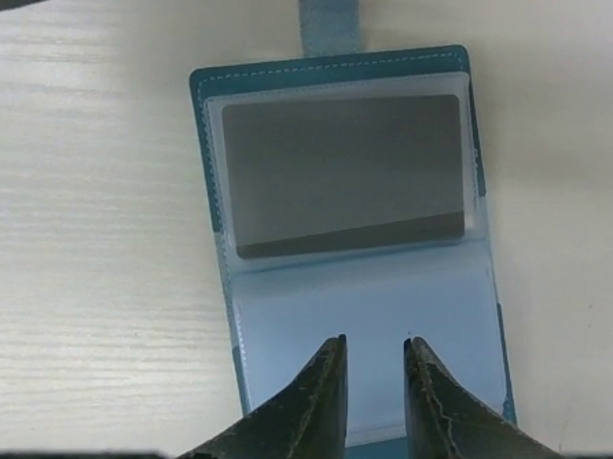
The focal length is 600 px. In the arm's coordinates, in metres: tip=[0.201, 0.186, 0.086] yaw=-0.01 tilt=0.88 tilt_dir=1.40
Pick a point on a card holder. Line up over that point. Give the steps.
Card holder: pixel (341, 138)
Going straight down, the gripper lands at: (340, 323)
Error right in the picture: about -0.001 m
Error up in the picture: about 0.067 m
Picture right, in the arm's axes = (cos(yaw), sin(yaw)) = (cos(-0.01), sin(-0.01)) = (1.000, -0.010)
Picture up, in the arm's axes = (-sin(yaw), cos(yaw)) = (0.010, 1.000)
Move = error right * picture right + error up * picture up = -0.001 * (1.000, -0.010) + 0.067 * (0.010, 1.000) = (0.000, 0.067) m
New position = tip + move = (0.201, 0.186) + (0.000, 0.067) = (0.201, 0.253) m
Length of the move = sqrt(0.000^2 + 0.067^2) = 0.067 m
Lined up to begin with (within 0.02 m)? 0.067 >= 0.02, so no
